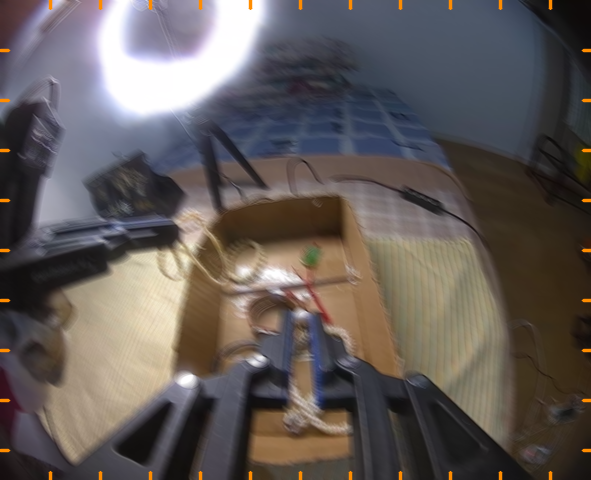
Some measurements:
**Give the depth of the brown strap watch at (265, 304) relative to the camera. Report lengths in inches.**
9.7

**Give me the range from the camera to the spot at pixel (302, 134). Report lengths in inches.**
23.6

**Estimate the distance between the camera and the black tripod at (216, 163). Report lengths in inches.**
13.0

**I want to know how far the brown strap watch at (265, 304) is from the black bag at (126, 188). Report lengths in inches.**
15.0

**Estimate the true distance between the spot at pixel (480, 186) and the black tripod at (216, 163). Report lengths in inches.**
48.9

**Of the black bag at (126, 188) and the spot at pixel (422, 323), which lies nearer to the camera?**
spot at pixel (422, 323)

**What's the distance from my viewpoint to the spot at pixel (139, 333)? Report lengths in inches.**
9.7

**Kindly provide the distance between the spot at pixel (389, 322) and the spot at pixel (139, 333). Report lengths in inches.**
12.0

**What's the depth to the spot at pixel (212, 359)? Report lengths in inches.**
8.2

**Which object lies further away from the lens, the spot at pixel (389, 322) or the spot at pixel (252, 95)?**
spot at pixel (252, 95)

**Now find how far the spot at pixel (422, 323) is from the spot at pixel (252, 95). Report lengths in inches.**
43.0

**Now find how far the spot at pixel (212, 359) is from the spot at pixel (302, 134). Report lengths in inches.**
24.3

